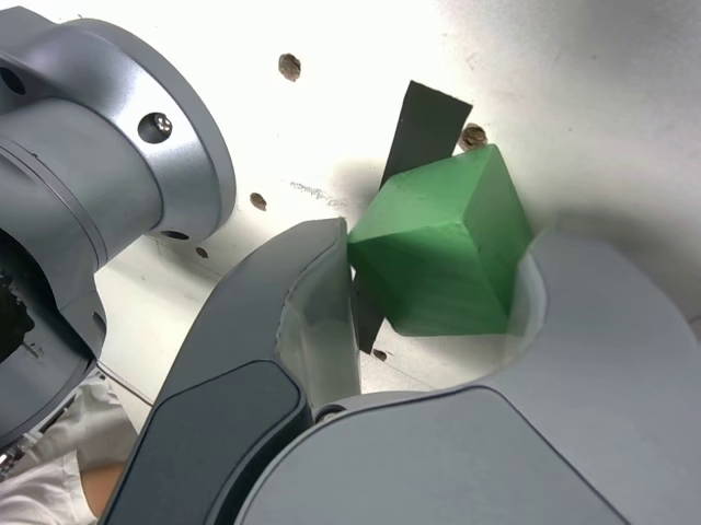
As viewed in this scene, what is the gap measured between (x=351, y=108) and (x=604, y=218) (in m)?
0.086

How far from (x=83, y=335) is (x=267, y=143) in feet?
0.342

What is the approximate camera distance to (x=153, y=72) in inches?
6.22

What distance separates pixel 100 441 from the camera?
947 millimetres

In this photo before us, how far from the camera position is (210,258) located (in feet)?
0.801

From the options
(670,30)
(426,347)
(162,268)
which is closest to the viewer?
(670,30)

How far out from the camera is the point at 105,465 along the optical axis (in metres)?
0.888

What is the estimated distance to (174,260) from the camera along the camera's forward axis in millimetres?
266

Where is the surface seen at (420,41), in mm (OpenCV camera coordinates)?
(20, -62, 118)

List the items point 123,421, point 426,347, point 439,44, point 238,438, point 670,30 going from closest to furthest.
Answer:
point 238,438
point 670,30
point 439,44
point 426,347
point 123,421

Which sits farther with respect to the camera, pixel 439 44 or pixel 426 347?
pixel 426 347

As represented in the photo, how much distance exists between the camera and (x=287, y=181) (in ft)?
0.577

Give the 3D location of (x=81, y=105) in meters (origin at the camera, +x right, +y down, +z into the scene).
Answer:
(-0.101, -0.060, 0.161)

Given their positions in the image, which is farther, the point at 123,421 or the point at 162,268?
the point at 123,421

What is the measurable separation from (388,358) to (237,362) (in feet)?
0.533

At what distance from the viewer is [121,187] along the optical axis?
164 mm

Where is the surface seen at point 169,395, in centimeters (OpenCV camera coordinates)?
(-3.0, 2.2, 7.2)

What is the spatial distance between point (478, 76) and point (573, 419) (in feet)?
0.311

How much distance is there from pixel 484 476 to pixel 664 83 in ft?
0.335

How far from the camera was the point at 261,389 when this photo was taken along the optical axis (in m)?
0.070

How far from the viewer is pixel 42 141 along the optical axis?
146mm

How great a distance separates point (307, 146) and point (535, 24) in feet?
0.275

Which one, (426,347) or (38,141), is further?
(426,347)
